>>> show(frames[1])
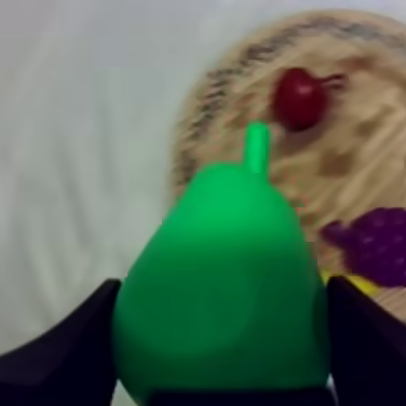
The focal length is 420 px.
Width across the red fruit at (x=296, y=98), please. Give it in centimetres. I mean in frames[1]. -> 4.8 centimetres
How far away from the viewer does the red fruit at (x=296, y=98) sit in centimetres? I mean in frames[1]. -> 34.3 centimetres
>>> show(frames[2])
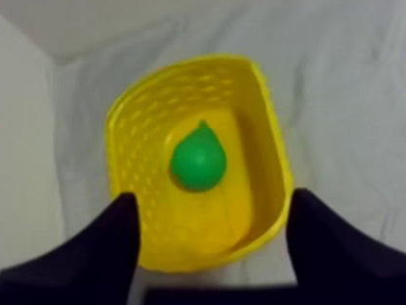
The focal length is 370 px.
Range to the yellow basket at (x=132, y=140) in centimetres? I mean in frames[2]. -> 48.0 centimetres
